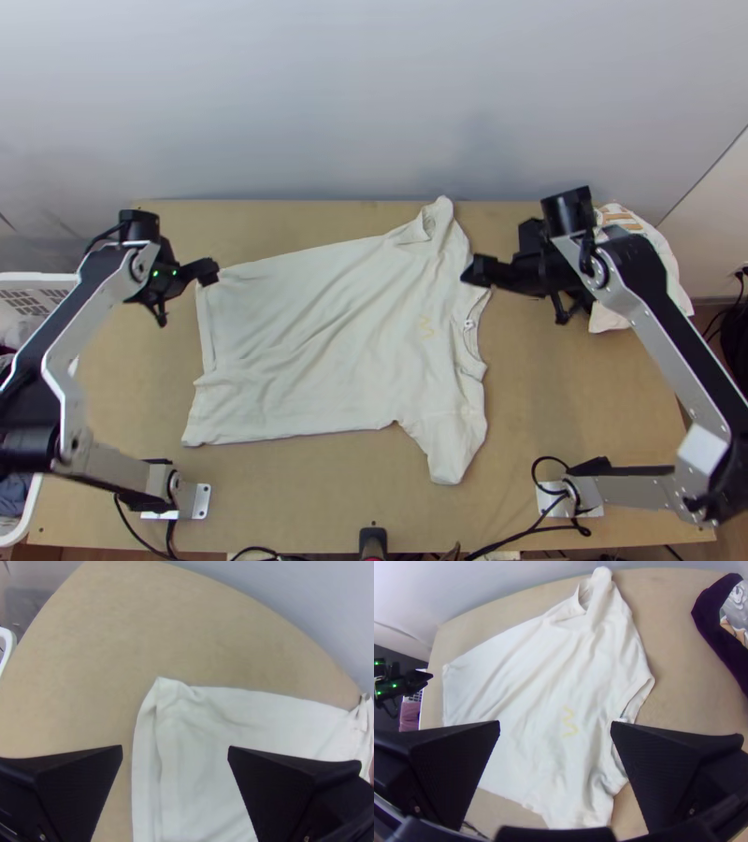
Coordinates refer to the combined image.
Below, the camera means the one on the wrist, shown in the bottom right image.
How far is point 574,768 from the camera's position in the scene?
1.051ft

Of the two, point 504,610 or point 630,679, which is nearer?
point 630,679

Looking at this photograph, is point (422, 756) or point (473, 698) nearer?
point (422, 756)

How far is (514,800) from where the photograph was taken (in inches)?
14.59

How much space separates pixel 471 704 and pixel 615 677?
38.6cm

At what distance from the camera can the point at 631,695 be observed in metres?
0.291

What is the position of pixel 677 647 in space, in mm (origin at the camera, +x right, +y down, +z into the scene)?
(210, -90, 260)

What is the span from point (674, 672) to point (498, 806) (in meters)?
0.498

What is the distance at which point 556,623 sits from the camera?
37.1 centimetres

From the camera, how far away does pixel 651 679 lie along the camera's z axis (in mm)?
278

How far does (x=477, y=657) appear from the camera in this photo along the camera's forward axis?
47.5 cm

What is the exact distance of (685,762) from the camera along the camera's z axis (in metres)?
0.048

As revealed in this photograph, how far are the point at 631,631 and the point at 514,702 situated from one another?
0.943ft

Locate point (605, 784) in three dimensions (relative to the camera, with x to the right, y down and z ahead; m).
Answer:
(0.079, 0.152, 0.293)

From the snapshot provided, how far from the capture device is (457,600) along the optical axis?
499mm

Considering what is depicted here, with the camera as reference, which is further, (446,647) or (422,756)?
(446,647)

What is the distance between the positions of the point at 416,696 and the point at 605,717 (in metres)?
1.175
